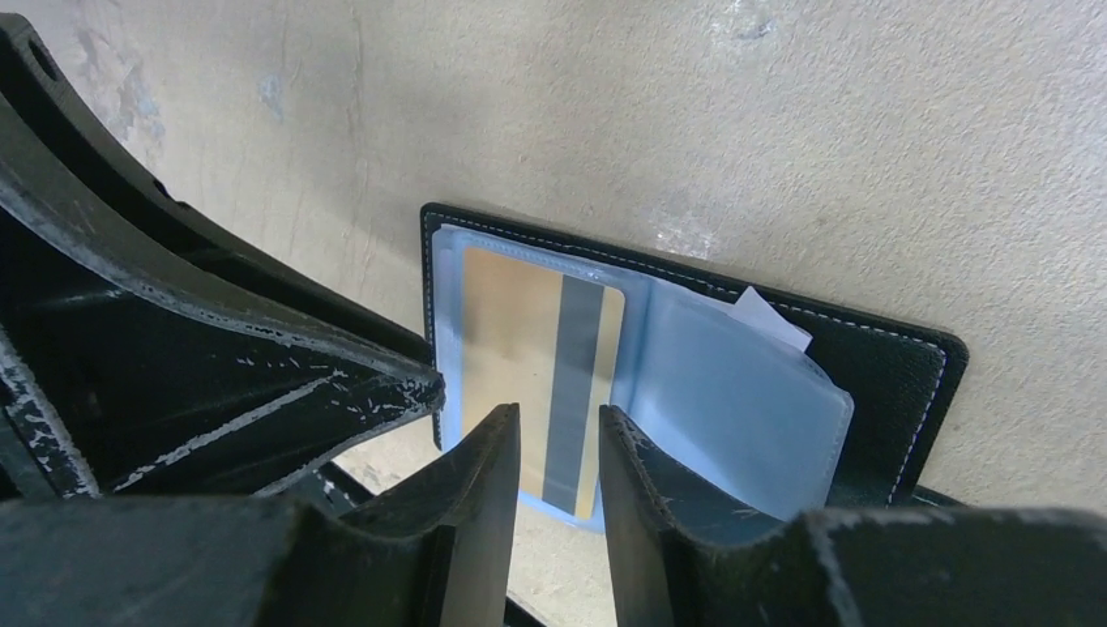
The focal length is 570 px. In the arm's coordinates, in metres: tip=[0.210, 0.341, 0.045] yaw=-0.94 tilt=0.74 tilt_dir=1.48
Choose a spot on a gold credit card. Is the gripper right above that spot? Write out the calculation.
Gold credit card: at (539, 314)
Going straight down, the gripper lands at: (602, 388)
Offset right in the image ~ -0.020 m
Offset up in the image ~ 0.020 m
Image right, in the arm's axes = (cos(yaw), sin(yaw)) = (cos(-0.94), sin(-0.94)) = (0.590, -0.808)
Image up, in the arm's axes = (-sin(yaw), cos(yaw)) = (0.808, 0.590)
Move = offset right * image right + offset up * image up = -0.020 * (0.590, -0.808) + 0.020 * (0.808, 0.590) = (0.004, 0.028) m
Target = tip + move = (0.210, 0.341) + (0.004, 0.028) = (0.214, 0.369) m
Length of the move = sqrt(0.004**2 + 0.028**2) = 0.028 m
Lined up (within 0.02 m)? 0.028 >= 0.02, so no
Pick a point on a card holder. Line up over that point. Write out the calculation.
Card holder: at (889, 359)
Going straight down, the gripper lands at: (602, 388)
Offset right in the image ~ 0.071 m
Offset up in the image ~ 0.024 m
Image right, in the arm's axes = (cos(yaw), sin(yaw)) = (cos(-0.94), sin(-0.94)) = (0.590, -0.808)
Image up, in the arm's axes = (-sin(yaw), cos(yaw)) = (0.808, 0.590)
Move = offset right * image right + offset up * image up = 0.071 * (0.590, -0.808) + 0.024 * (0.808, 0.590) = (0.061, -0.043) m
Target = tip + move = (0.210, 0.341) + (0.061, -0.043) = (0.271, 0.298) m
Length of the move = sqrt(0.061**2 + (-0.043)**2) = 0.075 m
Lined up already (within 0.02 m)? 0.075 >= 0.02, so no
